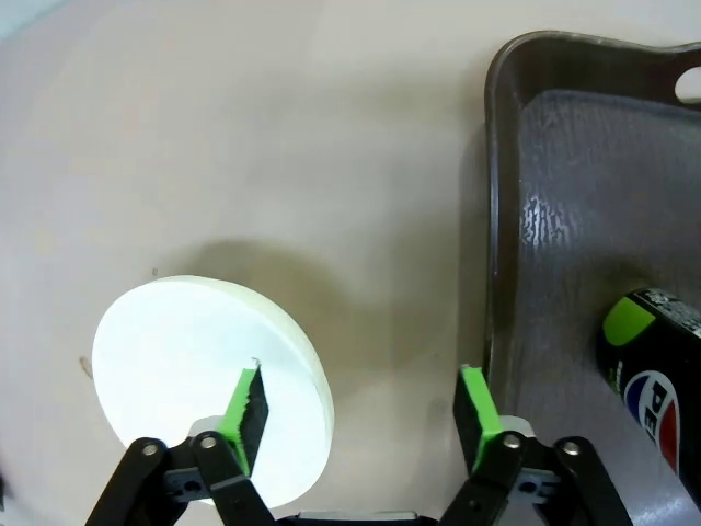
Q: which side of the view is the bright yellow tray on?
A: right side, but it's dark brown, not yellow
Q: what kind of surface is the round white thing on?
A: a plain beige, off-white surface
Q: The can located at [646, 363] and the spot at [535, 99]: which is further from the camera?
A: The spot at [535, 99].
Q: Please report the distance between the lens and the spot at [49, 277].
A: 20.1 centimetres.
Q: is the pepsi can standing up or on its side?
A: It's lying on its side.
